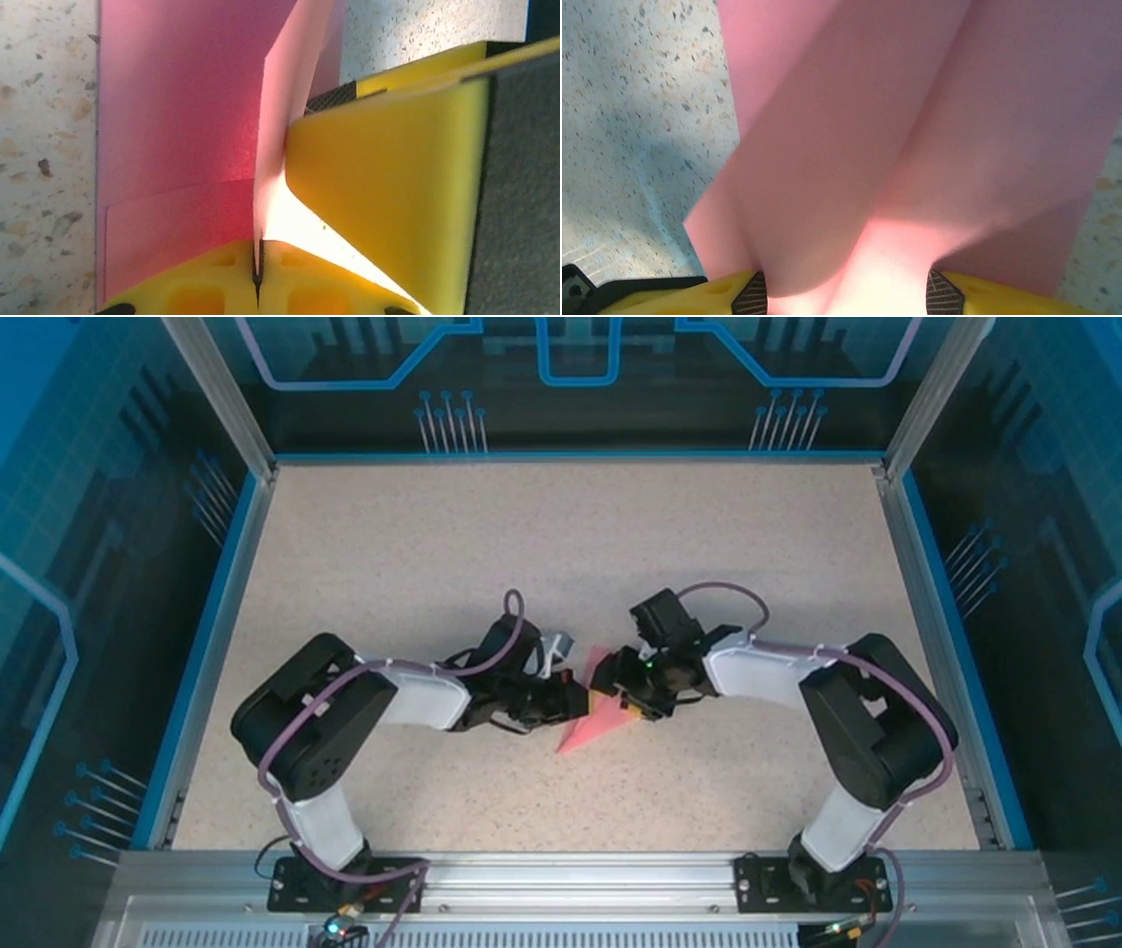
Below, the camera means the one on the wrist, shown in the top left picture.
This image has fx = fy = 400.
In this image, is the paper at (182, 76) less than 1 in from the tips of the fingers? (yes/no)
no
